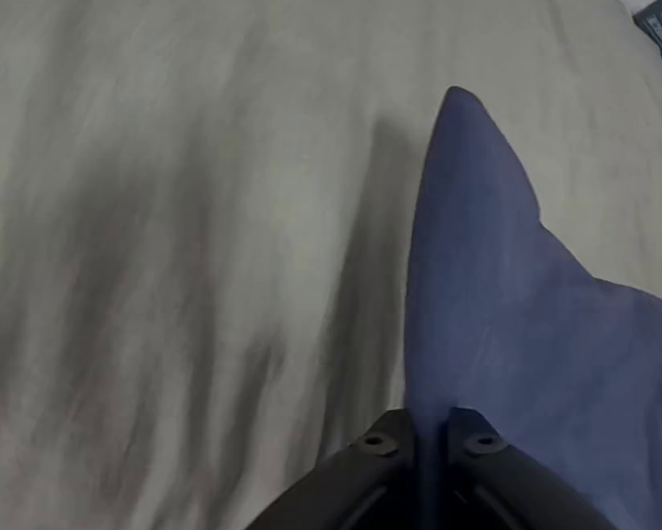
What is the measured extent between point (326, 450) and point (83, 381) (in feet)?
0.278

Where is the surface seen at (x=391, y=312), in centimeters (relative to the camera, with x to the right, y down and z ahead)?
(2.4, 2.0, 18.5)

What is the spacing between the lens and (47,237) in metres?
0.129

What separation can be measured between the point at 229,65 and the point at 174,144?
0.048 metres

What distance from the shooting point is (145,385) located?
133 mm

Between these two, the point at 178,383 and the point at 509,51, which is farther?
the point at 509,51

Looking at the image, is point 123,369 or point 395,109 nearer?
point 123,369

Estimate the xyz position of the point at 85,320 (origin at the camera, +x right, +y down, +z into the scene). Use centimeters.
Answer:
(-7.5, 1.8, 12.9)

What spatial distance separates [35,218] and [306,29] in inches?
6.14

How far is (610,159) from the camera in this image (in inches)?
14.40

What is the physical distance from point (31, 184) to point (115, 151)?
0.104 feet

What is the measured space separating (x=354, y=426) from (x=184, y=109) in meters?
0.133

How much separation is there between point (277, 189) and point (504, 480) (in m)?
0.133

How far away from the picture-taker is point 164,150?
0.516 ft

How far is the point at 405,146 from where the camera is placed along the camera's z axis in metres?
0.220

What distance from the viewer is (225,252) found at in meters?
0.158

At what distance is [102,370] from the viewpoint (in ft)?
0.420

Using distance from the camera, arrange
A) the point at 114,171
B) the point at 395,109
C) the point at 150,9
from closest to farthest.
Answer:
the point at 114,171, the point at 150,9, the point at 395,109

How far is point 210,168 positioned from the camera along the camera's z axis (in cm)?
16.4

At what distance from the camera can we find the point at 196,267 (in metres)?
0.152

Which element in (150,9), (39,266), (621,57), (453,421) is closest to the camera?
(453,421)

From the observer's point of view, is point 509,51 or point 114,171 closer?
point 114,171

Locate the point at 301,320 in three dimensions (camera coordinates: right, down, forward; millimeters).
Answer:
(-11, 20, 165)
